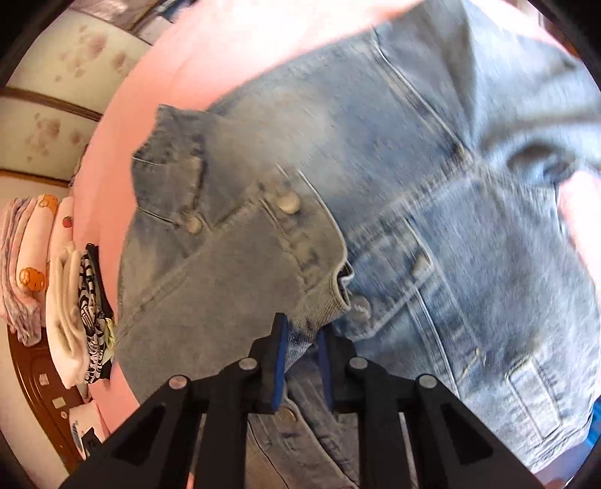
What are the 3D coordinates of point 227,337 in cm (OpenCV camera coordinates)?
(-6.5, 6.9, 18.9)

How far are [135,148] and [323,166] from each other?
433 millimetres

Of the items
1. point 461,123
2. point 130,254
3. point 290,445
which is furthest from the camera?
point 130,254

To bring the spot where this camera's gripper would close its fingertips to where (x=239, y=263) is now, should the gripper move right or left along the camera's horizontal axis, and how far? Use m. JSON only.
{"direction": "left", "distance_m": 0.053}

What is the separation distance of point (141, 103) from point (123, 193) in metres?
0.295

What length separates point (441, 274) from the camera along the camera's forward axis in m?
0.123

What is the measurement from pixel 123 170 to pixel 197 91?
0.877 ft

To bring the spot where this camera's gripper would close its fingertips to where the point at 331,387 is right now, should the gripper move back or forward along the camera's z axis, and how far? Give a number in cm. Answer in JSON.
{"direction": "back", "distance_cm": 6.2}

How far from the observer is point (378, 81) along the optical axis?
0.448ft

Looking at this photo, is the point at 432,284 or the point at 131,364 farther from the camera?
the point at 131,364

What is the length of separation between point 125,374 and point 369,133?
0.442m

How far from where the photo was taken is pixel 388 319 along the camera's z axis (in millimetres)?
136

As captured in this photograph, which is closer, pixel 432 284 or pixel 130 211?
pixel 432 284

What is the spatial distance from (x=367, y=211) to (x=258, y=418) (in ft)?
0.674

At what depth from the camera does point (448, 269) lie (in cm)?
12.0

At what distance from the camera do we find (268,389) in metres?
0.066

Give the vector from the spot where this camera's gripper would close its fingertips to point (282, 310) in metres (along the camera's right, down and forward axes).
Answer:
(-0.015, 0.002, 0.039)

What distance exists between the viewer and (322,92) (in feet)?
0.530

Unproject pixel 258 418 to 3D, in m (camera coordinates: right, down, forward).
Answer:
(-0.041, 0.154, 0.181)

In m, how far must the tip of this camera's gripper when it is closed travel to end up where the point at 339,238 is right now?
0.060

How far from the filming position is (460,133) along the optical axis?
0.111 m

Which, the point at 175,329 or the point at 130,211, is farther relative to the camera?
the point at 130,211

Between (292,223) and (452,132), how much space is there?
0.448 feet

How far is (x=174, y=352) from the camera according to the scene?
0.219 metres

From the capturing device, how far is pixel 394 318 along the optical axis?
0.135 metres

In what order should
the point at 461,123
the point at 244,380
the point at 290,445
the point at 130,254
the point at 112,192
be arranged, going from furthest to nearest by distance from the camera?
the point at 112,192
the point at 130,254
the point at 290,445
the point at 461,123
the point at 244,380

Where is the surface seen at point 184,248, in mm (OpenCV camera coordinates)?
(-124, -11, 221)
